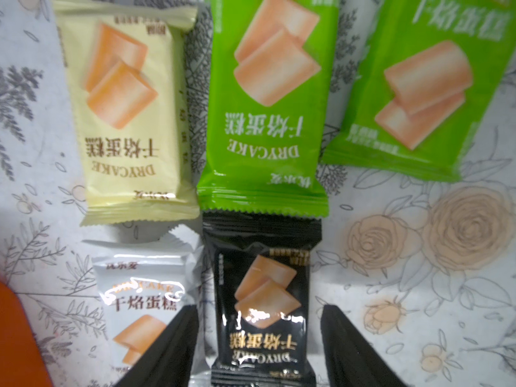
Are you pointing at the black packet at [261, 278] closely enough that the miss is under 1 inch? Return a boolean.
true
Range to the black packet at [261, 278]? Roughly is fine. Reply in plain English.
Relative to the camera, the black packet at [261, 278] sits at a depth of 4 inches.
